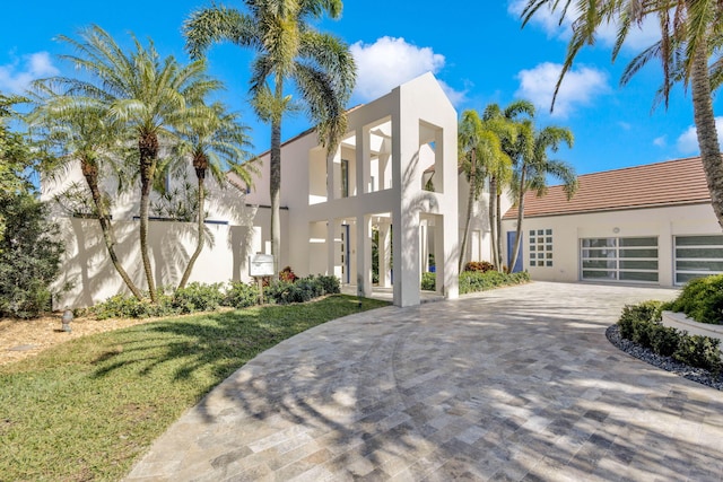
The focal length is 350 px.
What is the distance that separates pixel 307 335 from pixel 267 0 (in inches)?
426

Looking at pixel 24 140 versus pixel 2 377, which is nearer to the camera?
pixel 2 377

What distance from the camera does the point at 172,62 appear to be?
10.0 metres

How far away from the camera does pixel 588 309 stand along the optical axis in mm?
11391

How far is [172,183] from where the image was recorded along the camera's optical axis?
15.3m

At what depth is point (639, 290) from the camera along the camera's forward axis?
16.3 meters

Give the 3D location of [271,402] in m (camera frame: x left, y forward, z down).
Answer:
(1.25, 4.88, 2.24)

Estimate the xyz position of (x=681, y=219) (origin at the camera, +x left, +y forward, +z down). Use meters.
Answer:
(-15.60, 17.12, -1.05)

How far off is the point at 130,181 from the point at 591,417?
14.3m

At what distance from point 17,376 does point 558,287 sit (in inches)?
784

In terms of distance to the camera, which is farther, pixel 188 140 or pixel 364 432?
pixel 188 140

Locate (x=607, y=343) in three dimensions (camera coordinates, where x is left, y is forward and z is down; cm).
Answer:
(-523, 748, 219)

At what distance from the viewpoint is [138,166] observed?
39.9 ft

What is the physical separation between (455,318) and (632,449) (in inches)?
255

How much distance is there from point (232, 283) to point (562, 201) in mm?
20205

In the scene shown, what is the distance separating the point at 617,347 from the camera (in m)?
7.23

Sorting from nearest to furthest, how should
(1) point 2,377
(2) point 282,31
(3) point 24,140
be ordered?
(1) point 2,377 → (3) point 24,140 → (2) point 282,31

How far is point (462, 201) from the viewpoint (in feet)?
71.5

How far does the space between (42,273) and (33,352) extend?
3.58 m

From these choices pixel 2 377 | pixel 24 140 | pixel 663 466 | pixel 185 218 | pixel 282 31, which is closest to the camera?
pixel 663 466

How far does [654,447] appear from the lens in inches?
146

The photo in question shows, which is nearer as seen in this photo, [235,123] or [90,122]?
[90,122]

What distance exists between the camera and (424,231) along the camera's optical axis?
19266 millimetres
